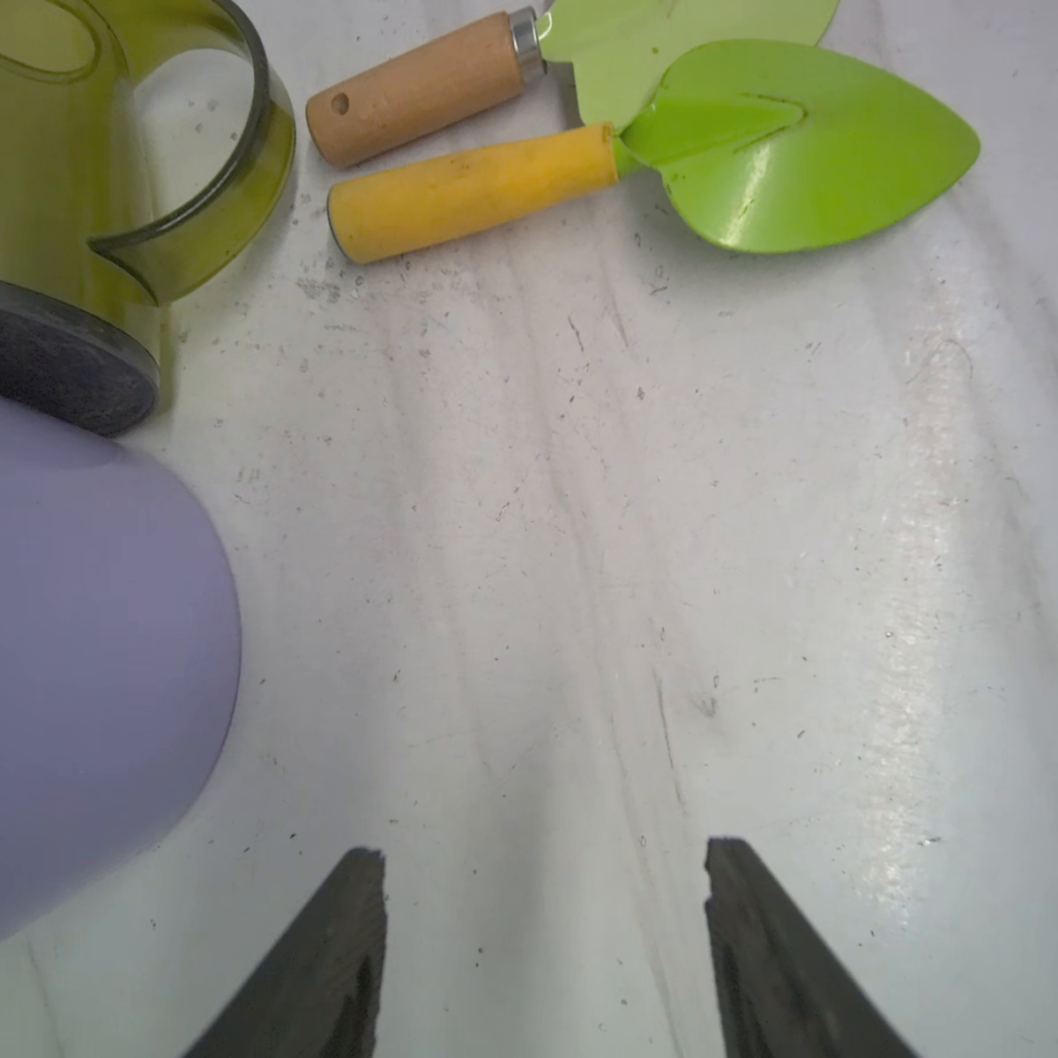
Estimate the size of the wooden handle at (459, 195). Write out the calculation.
Physical span ~ 9.4 cm
Opposite edges: (331, 228), (614, 156)
Span in pixels = sqrt((614 - 331)**2 + (228 - 156)**2) = 292 px
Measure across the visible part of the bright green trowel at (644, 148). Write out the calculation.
Physical span ~ 15.8 cm
Opposite edges: (458, 153), (978, 141)
Span in pixels = sqrt((978 - 458)**2 + (153 - 141)**2) = 520 px
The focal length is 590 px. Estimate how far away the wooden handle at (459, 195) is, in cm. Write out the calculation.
Distance from the camera = focal length * physical span / span in pixels = 590 * 9.4 / 292 = 19.0 cm
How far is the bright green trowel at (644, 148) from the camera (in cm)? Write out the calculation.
Distance from the camera = focal length * physical span / span in pixels = 590 * 15.8 / 520 = 17.9 cm
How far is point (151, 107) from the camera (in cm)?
24.4
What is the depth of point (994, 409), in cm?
17.8
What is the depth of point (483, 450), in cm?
20.7
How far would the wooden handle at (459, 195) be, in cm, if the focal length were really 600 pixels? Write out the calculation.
Distance from the camera = focal length * physical span / span in pixels = 600 * 9.4 / 292 = 19.3 cm
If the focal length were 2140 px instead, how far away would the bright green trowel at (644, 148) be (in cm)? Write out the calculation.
Distance from the camera = focal length * physical span / span in pixels = 2140 * 15.8 / 520 = 65.0 cm
